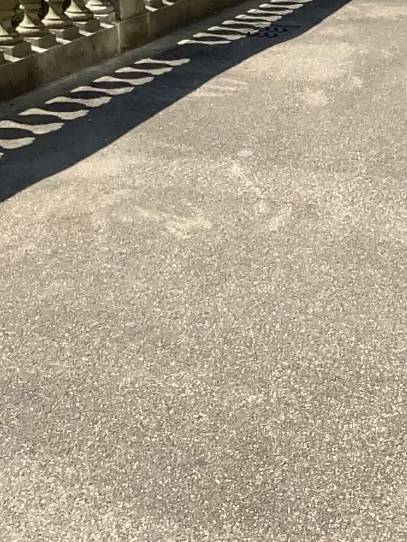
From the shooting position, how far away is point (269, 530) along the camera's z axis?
226 centimetres

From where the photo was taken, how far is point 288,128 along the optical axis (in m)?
4.90

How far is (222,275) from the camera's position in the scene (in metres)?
3.45

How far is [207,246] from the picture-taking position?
12.0 ft

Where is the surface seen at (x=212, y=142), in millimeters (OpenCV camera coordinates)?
(42, -604, 4733)

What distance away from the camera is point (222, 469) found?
247cm

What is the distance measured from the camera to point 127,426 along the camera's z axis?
2.65 meters

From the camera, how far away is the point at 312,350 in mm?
2976

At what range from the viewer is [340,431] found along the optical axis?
2.59m

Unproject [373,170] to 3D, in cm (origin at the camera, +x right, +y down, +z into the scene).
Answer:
(74, -43, 432)

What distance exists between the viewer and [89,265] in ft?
11.6

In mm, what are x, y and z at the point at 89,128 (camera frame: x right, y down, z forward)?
(-560, -703, 5001)
